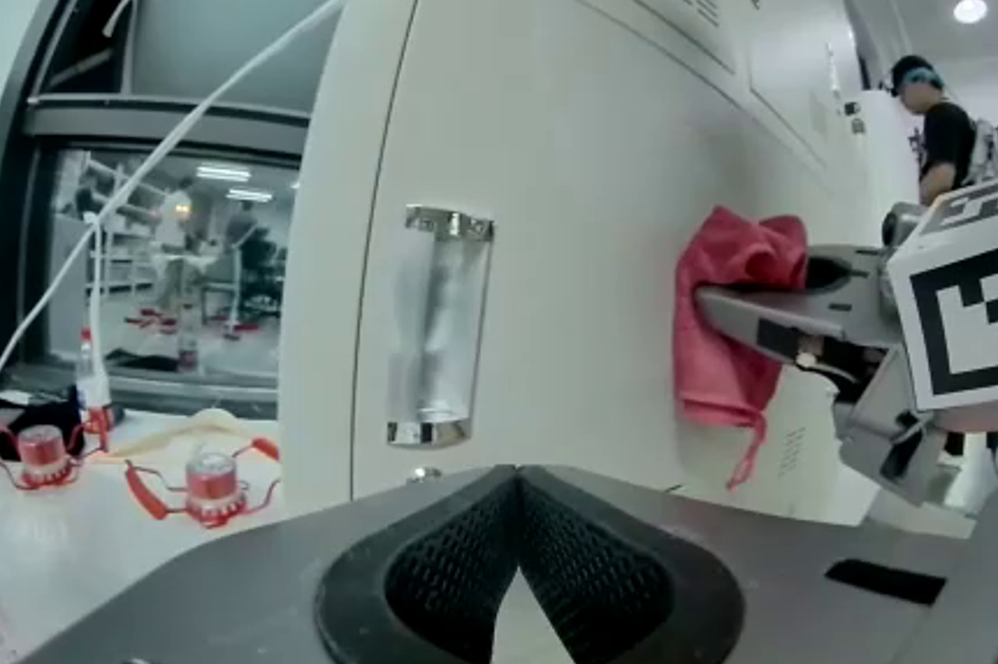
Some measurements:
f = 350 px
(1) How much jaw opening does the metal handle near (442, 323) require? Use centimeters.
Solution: A grasp on the metal handle near (442, 323) requires a jaw opening of about 3.9 centimeters.
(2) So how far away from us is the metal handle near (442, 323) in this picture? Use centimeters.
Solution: The camera is separated from the metal handle near (442, 323) by 15.4 centimeters.
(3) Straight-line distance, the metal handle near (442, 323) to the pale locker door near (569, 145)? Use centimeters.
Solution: The pale locker door near (569, 145) lies at a distance from the metal handle near (442, 323) of about 11.3 centimeters.
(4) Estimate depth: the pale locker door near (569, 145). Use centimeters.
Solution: The pale locker door near (569, 145) appears at a camera distance of 17.6 centimeters.
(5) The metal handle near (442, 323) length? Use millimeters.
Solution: The longest measurement of the metal handle near (442, 323) is around 109 millimeters.
